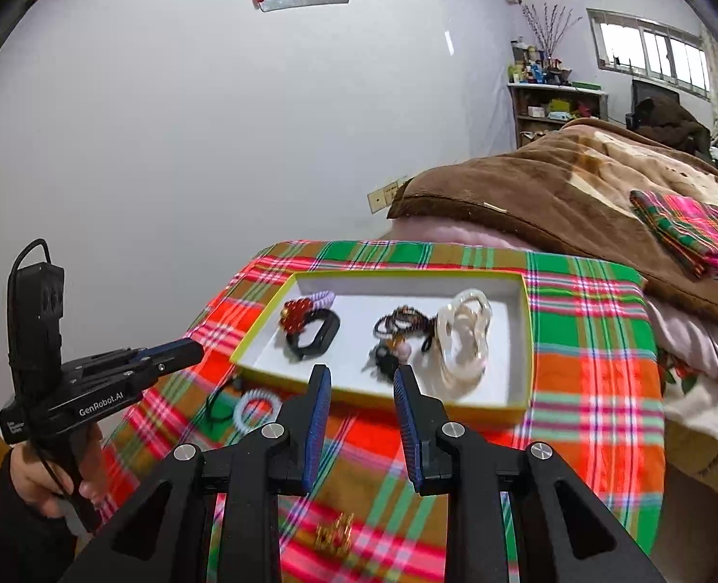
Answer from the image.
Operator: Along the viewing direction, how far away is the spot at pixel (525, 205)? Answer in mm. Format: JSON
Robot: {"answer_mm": 415}
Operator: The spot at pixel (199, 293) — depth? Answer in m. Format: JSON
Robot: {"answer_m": 0.907}
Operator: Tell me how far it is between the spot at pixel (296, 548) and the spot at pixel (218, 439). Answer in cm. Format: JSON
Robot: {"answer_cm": 14.0}
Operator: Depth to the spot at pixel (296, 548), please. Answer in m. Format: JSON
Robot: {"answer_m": 0.149}
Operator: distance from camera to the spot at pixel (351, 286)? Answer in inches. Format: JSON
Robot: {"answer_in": 14.0}
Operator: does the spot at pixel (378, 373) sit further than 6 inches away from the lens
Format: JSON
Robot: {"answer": true}
